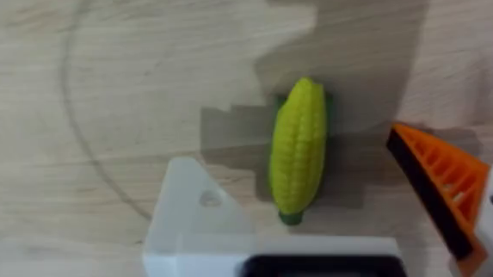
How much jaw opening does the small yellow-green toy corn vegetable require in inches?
1.2 inches

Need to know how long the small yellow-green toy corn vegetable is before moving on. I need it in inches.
3.8 inches

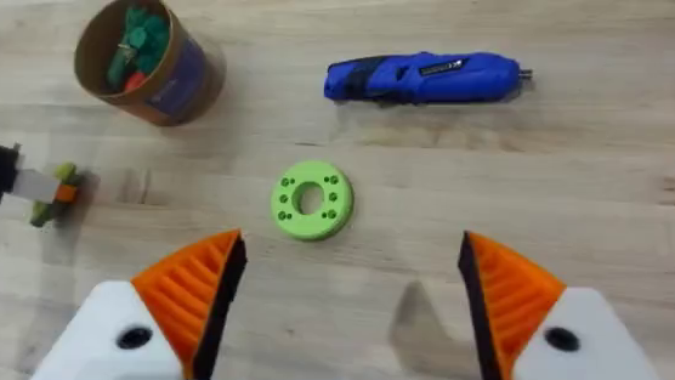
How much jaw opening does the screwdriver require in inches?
2.1 inches

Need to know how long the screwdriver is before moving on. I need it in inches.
8.1 inches

